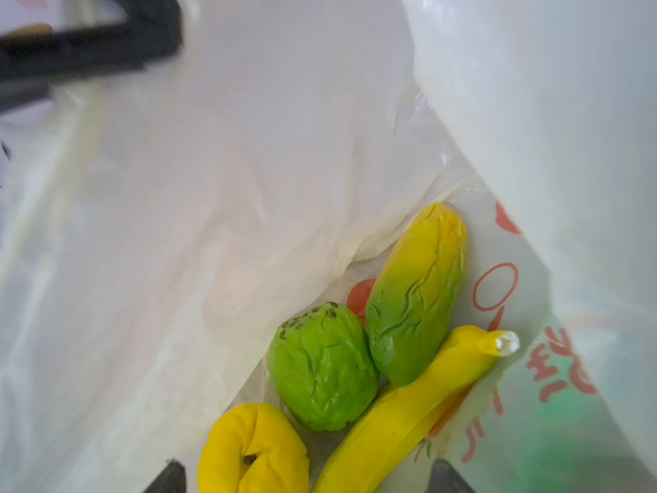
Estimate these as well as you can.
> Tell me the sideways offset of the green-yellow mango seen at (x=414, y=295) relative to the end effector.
Right: 2.5 inches
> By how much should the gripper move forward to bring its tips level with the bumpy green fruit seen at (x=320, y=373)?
3.7 inches
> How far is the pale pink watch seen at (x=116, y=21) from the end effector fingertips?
No pale pink watch visible
